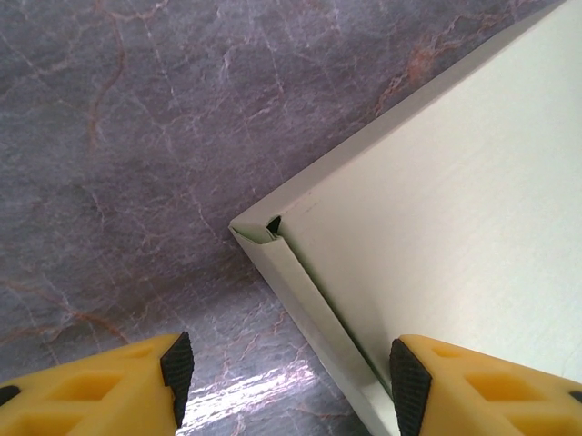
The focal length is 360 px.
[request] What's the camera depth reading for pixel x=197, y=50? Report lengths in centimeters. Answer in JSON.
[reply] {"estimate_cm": 11.3}
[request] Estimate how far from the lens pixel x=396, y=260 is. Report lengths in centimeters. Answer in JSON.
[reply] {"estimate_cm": 9.6}
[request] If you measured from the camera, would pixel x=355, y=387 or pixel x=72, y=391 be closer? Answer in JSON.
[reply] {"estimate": "pixel x=72, y=391"}
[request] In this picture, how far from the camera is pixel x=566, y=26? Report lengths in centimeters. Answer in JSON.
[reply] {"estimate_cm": 11.7}
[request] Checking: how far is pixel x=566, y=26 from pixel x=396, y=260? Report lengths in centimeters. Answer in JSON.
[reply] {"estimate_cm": 10.0}
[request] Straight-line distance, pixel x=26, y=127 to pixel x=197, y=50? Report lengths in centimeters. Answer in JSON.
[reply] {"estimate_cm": 5.4}
